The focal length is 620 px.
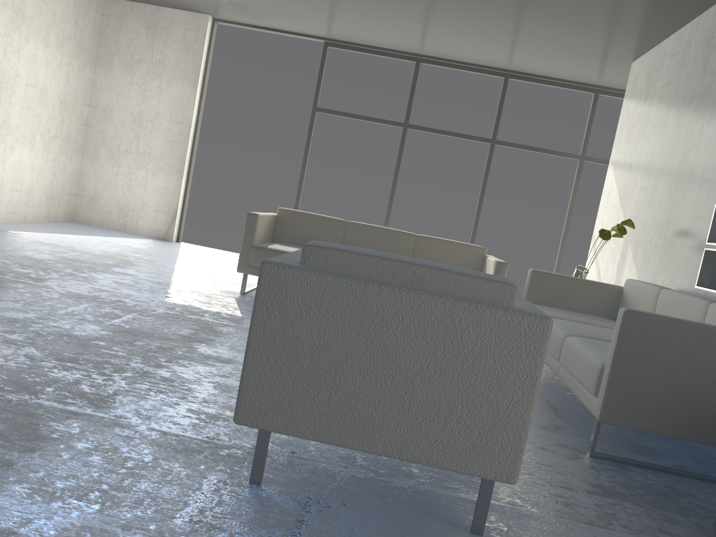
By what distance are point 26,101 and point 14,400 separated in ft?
16.0

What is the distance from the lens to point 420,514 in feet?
5.43

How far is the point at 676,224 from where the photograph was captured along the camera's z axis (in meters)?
3.96

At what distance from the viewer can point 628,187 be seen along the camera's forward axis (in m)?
5.00

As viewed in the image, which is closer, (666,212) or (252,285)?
(666,212)

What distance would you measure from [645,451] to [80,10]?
6521 millimetres

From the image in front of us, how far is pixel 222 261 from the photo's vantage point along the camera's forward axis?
6124 millimetres

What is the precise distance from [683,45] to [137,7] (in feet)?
17.7

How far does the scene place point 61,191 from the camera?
22.0 ft

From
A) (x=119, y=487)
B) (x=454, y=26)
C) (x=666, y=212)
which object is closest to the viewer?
(x=119, y=487)

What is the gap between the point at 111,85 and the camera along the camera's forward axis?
6.84 meters

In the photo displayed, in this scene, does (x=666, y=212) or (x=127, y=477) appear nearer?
(x=127, y=477)

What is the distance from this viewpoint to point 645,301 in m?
3.59

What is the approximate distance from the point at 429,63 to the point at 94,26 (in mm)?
3644

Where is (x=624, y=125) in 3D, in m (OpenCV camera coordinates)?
(2.33, -1.25, 5.41)

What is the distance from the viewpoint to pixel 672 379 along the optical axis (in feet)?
7.50

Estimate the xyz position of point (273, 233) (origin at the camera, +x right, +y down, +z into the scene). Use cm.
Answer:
(-68, -28, 502)

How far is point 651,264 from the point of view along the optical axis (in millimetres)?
4227

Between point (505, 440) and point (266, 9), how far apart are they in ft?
18.2

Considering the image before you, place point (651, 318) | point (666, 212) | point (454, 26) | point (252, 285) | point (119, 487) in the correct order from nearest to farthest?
point (119, 487) → point (651, 318) → point (666, 212) → point (252, 285) → point (454, 26)

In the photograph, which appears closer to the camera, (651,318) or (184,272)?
(651,318)

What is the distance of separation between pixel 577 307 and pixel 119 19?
5.71m

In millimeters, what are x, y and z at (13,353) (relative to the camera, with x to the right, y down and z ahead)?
(-1276, 315, 2297)
